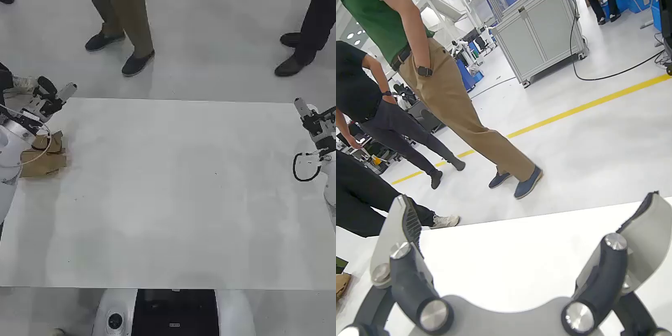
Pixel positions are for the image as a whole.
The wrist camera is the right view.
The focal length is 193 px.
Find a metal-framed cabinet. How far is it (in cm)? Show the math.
Location: (537, 30)
Opposite edges: (501, 50), (576, 12)
Apparent span = sqrt((576 - 501)^2 + (50 - 12)^2) = 84 px
Real span: about 94.9 cm
Depth = focal length * real span / apparent span = 193 * 94.9 / 84 = 218.0 cm
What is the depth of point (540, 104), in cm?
210.7
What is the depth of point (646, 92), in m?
1.348
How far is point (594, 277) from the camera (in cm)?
6.9
